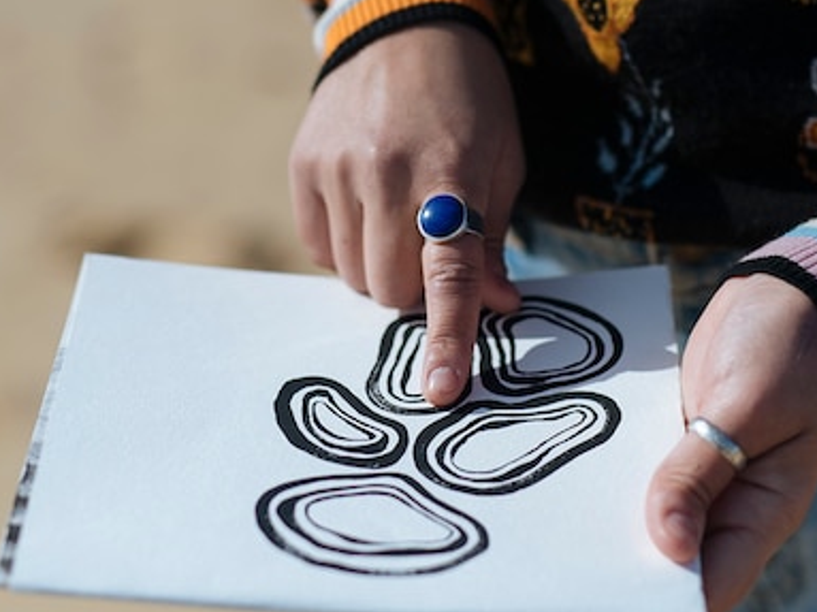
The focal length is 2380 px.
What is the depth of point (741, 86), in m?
1.068
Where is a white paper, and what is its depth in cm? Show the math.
Position in the image: (357, 455)
Opposite edges: (37, 436), (651, 468)
Apparent span = sqrt((651 - 37)^2 + (468 - 436)^2) = 615 px
Real span: about 26.7 cm
Distance from the camera = focal length * real span / apparent span = 2380 * 26.7 / 615 = 103.3 cm
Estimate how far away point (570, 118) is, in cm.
114.4
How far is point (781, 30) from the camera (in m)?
1.060
